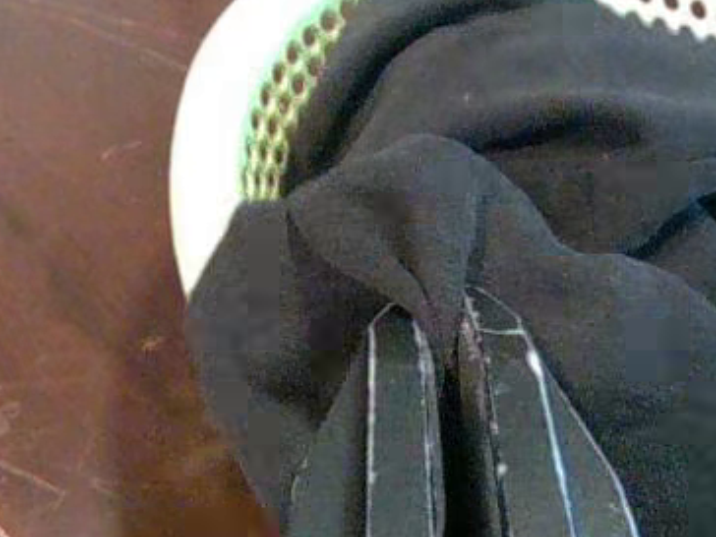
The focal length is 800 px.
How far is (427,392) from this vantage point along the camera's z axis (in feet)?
0.265

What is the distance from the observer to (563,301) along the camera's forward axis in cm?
10.1

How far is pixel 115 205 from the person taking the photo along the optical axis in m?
0.300

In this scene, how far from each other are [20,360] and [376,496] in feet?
0.709

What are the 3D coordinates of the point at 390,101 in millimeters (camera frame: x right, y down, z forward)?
(6, -34, 162)

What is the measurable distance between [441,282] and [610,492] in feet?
0.113

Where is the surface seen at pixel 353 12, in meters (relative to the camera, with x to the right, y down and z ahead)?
(-0.002, -0.072, 0.222)

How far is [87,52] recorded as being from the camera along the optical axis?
14.00 inches

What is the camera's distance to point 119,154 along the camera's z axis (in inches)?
12.48

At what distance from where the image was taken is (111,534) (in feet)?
0.738

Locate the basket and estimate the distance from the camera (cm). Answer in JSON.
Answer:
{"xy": [215, 144], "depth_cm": 16.8}

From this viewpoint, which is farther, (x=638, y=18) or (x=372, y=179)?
(x=638, y=18)

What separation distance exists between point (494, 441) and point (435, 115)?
3.49 inches

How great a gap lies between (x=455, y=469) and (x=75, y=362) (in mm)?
201

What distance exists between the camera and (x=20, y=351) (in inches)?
10.12

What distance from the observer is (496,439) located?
0.074m

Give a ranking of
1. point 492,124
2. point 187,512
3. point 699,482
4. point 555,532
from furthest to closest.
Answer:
point 187,512 → point 492,124 → point 699,482 → point 555,532

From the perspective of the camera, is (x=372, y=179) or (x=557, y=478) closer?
(x=557, y=478)
